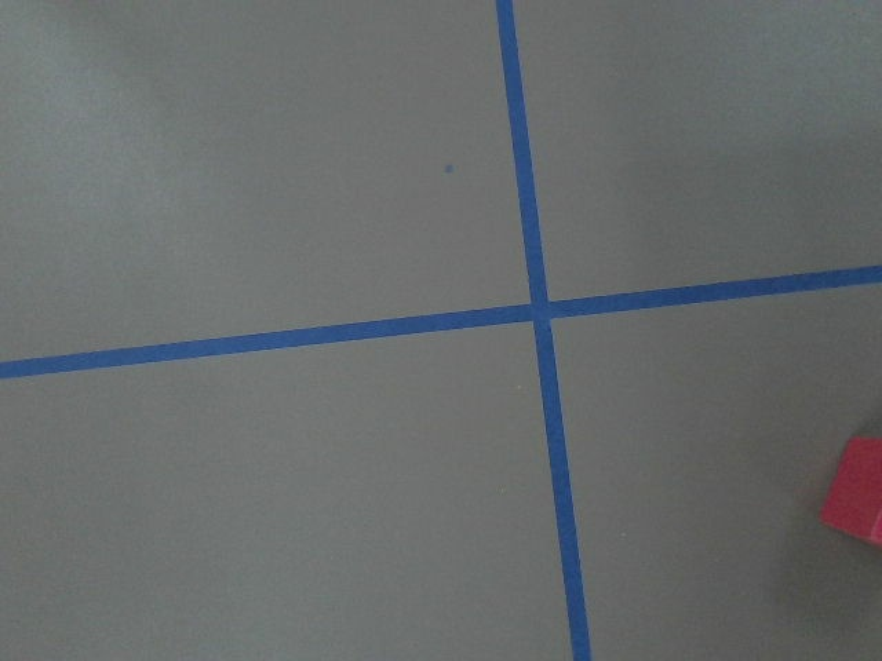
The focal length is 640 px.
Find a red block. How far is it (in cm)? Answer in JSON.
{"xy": [857, 492], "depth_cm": 33.3}
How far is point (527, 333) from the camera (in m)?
0.370
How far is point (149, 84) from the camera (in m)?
0.396
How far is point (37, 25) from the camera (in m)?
0.404
